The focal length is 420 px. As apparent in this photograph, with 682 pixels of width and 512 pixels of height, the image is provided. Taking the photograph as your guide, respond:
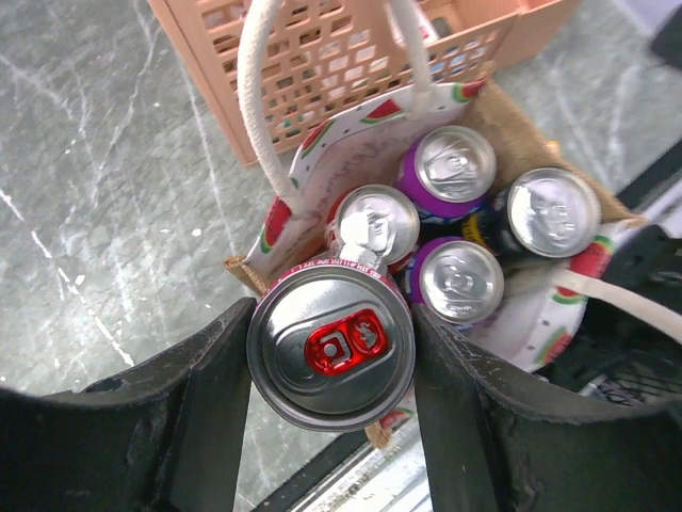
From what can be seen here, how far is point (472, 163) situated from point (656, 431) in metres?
0.263

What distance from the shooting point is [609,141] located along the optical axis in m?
0.410

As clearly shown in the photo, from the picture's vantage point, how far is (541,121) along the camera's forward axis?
1.342 feet

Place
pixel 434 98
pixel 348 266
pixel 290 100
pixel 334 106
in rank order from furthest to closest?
pixel 334 106 > pixel 290 100 > pixel 434 98 > pixel 348 266

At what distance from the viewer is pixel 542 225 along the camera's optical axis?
0.246m

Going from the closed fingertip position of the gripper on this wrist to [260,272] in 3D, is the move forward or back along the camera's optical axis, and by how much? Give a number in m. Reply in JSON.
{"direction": "forward", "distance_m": 0.094}

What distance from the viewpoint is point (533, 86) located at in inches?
16.26

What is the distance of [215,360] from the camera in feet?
0.311

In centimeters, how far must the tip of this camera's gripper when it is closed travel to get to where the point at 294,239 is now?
14.2

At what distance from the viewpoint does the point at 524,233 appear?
24.6cm

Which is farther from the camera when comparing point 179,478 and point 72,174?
point 72,174

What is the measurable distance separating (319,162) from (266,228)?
2.45 inches

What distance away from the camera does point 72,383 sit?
362mm

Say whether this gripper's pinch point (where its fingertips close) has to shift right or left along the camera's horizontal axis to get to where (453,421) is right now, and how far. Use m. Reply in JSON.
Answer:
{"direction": "right", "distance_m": 0.023}

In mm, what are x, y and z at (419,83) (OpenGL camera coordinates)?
(46, 102, -243)

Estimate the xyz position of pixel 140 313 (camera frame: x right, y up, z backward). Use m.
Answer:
(-0.179, -0.048, -0.371)

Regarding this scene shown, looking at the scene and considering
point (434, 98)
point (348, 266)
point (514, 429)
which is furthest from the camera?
point (434, 98)

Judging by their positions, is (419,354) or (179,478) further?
(419,354)

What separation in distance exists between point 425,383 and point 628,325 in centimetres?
24.2

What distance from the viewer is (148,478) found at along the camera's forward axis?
6.4cm

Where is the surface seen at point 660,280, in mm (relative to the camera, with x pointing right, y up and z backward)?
(212, -14, -273)

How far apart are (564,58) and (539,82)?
1.53 inches

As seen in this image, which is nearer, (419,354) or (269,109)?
(419,354)

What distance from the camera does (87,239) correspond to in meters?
0.377

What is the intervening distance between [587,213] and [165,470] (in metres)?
0.257

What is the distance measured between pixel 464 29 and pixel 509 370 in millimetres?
420

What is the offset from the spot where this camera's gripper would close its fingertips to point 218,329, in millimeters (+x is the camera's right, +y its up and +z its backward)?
(-34, 0, 38)
